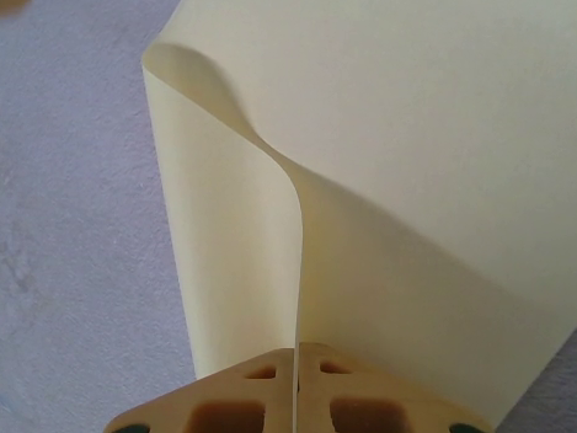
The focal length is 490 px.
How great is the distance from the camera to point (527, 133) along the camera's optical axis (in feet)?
0.24

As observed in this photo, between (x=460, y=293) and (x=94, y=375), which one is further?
(x=94, y=375)

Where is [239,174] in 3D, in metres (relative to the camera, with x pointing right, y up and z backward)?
(-0.010, 0.009, -0.102)

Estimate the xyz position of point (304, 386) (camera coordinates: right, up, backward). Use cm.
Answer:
(0.2, -2.6, -7.5)

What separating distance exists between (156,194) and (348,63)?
0.184 feet

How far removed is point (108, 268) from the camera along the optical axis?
0.416ft

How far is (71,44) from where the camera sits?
0.13m

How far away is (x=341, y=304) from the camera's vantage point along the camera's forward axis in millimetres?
92

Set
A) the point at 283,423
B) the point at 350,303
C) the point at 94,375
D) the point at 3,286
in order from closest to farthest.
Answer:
the point at 283,423 → the point at 350,303 → the point at 94,375 → the point at 3,286

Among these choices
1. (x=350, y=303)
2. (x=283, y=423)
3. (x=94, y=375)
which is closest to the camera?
(x=283, y=423)

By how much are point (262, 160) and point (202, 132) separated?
0.057 feet

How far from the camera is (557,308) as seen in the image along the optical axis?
7.3cm

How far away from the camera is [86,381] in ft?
0.44

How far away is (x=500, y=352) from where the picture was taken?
78 mm

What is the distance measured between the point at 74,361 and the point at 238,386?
0.08m

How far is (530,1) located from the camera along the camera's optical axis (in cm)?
7.2

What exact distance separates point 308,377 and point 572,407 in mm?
41

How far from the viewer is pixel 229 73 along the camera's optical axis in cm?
10.3

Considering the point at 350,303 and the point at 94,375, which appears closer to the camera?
the point at 350,303

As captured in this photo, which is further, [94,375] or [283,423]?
[94,375]

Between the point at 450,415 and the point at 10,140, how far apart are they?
143 millimetres

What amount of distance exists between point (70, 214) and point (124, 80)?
0.04 metres

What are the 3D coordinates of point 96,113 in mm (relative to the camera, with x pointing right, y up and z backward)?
(-50, 27, -126)
